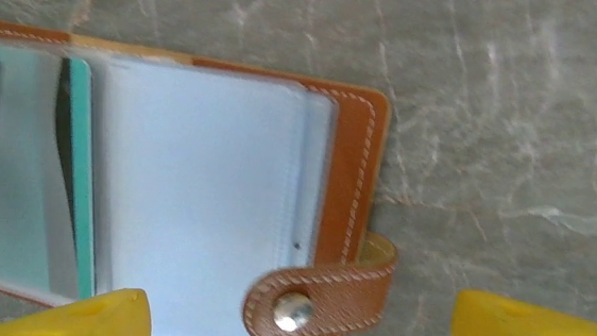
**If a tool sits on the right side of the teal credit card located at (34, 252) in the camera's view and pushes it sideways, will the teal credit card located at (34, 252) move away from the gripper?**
Yes.

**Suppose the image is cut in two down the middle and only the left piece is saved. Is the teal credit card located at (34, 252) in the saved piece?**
Yes.

